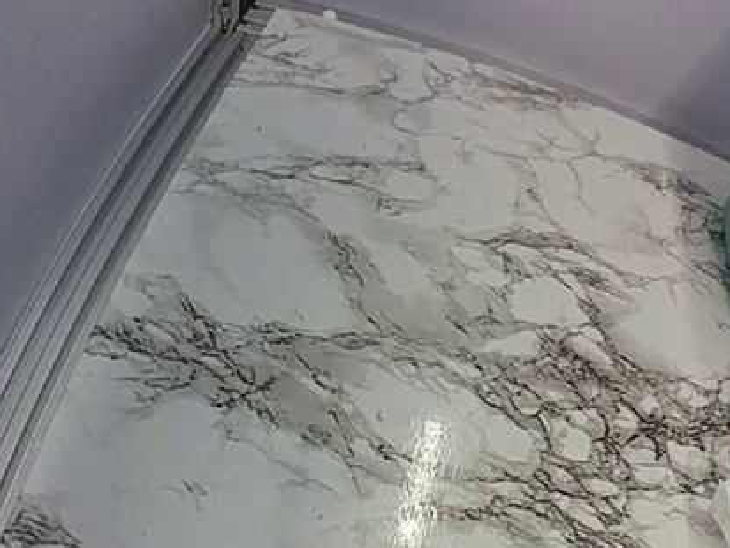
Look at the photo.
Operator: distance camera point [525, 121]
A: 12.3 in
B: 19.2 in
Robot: B
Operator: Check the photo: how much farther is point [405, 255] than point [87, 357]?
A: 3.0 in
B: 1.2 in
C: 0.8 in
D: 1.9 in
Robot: A
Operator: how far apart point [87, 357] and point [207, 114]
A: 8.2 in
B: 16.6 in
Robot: A
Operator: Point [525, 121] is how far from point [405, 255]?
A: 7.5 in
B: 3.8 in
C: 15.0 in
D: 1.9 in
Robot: A
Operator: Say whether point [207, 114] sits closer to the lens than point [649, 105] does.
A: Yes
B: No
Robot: A
